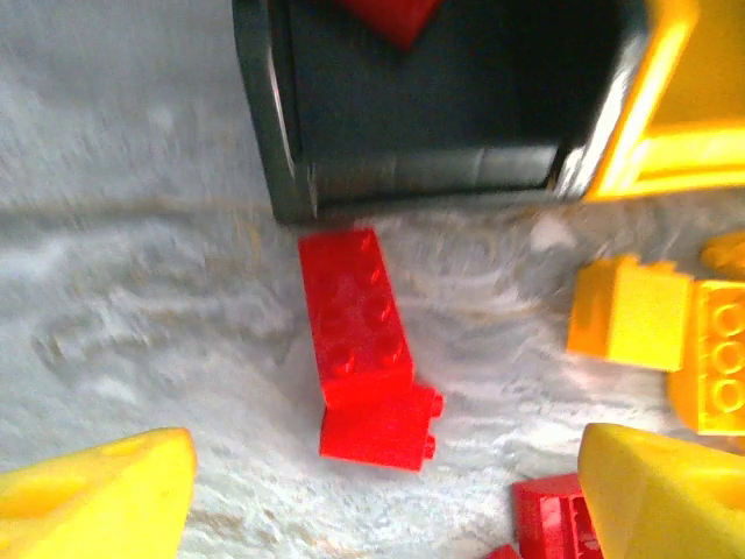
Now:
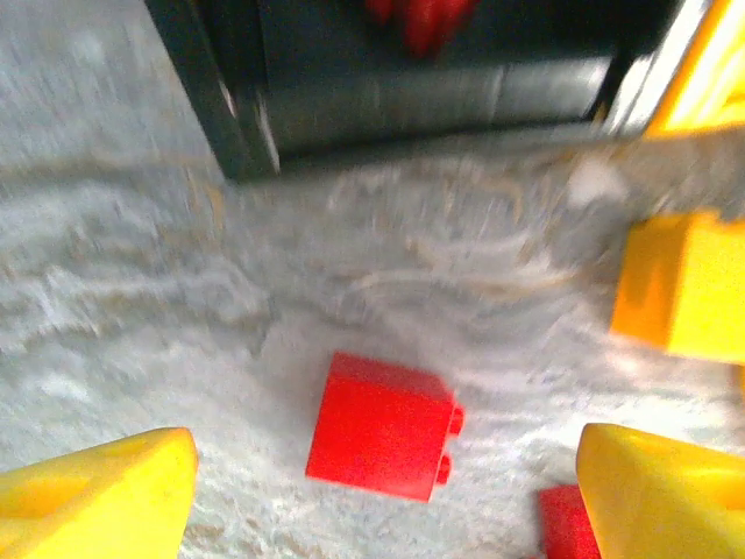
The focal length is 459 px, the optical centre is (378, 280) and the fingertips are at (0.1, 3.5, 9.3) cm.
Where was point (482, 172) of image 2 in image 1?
[465, 224]
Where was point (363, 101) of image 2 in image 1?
[383, 169]
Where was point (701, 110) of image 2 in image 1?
[621, 182]
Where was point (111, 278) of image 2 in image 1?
[163, 298]
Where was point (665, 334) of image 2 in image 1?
[605, 347]
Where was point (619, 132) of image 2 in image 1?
[565, 196]
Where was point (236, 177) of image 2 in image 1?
[284, 218]
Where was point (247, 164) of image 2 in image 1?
[294, 208]
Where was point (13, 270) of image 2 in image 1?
[81, 289]
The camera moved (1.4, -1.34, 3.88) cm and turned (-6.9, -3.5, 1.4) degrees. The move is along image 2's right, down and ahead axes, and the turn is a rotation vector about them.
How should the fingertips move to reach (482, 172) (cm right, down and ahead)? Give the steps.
In image 1: (465, 224)
Lens distortion: small, but the point shifts too little to triangulate reliably
Estimated depth: about 16.0 cm
Right of the camera = (x - centre x) * depth / focal length = (482 - 378) * 16.0 / 459 = 3.6 cm
Down from the camera = (y - centre y) * depth / focal length = (172 - 280) * 16.0 / 459 = -3.8 cm
From the fingertips = (right, down, depth) - fingertips = (3.6, -3.8, 16.0) - (0.1, 3.5, 9.3) = (3.5, -7.3, 6.7) cm
Between the fingers? no
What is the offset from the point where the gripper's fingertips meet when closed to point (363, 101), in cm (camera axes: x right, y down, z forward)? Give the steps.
In image 1: (383, 169)
Lens distortion: small
Without the rotation = (383, 169) rotated by (6.9, 3.5, -1.4) degrees = (408, 108)
Parallax in x = 408 - 363 = 45 px
Pixels from centre = 408 - 378 = 30 px
Depth = (focal length * move right - pixels from centre * move ahead) / parallax = (459 * 1.4 - 30 * 3.88) / 45 = (642.6 - 116.4) / 45 = 526.2 / 45 = 11.7 cm
Right of the camera = (x - centre x) * depth / focal length = (363 - 378) * 11.7 / 459 = -0.4 cm
Down from the camera = (y - centre y) * depth / focal length = (101 - 280) * 11.7 / 459 = -4.6 cm
From the fingertips = (right, down, depth) - fingertips = (-0.4, -4.6, 11.7) - (0.1, 3.5, 9.3) = (-0.5, -8.1, 2.4) cm
Between the fingers? no
